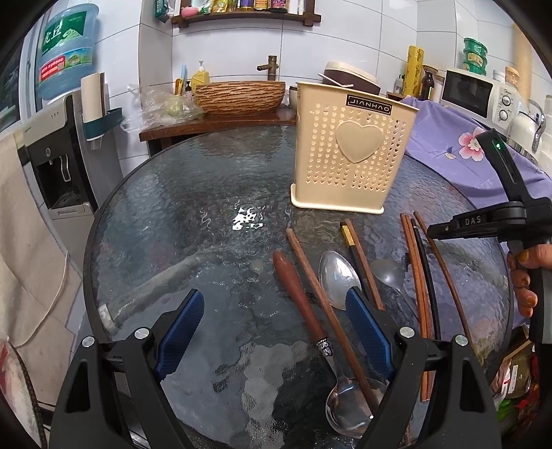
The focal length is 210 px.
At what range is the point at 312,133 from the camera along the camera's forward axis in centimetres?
20.7

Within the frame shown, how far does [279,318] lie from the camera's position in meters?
0.16

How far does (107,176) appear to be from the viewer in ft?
2.14

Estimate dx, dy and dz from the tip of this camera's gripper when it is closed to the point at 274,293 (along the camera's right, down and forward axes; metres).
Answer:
(-0.001, 0.018, 0.048)

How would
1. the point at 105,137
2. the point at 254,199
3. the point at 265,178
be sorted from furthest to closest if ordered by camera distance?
the point at 105,137 → the point at 265,178 → the point at 254,199

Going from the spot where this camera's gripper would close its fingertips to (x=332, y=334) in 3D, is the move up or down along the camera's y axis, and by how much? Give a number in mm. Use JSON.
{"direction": "down", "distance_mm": 45}

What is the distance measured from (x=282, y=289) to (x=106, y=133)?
0.91m

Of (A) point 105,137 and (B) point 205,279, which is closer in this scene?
(B) point 205,279

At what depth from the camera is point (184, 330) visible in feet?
0.27

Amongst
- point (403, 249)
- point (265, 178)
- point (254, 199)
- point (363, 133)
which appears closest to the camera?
point (363, 133)

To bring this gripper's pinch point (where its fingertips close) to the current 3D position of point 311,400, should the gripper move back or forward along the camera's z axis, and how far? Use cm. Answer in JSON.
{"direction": "back", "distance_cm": 2.0}

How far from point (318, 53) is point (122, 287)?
1308mm

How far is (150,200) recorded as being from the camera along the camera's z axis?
11.04 inches

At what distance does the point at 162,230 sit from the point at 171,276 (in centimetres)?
7.6

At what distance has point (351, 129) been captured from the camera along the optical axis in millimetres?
199

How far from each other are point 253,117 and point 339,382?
815 mm

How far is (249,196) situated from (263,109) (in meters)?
0.61

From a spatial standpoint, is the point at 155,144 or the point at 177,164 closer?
the point at 177,164

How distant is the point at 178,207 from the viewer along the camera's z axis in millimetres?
267

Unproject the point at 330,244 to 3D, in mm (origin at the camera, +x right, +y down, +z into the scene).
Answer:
(60, 13, 227)

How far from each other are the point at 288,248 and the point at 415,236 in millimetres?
173

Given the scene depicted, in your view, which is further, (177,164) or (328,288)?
(177,164)

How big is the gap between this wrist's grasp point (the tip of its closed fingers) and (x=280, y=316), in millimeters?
46

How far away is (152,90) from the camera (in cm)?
59.7

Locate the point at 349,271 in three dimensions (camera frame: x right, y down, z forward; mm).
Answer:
(64, 34, 174)

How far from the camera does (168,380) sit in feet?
0.36

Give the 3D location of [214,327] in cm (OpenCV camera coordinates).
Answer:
(-4.8, 7.5, 15.0)
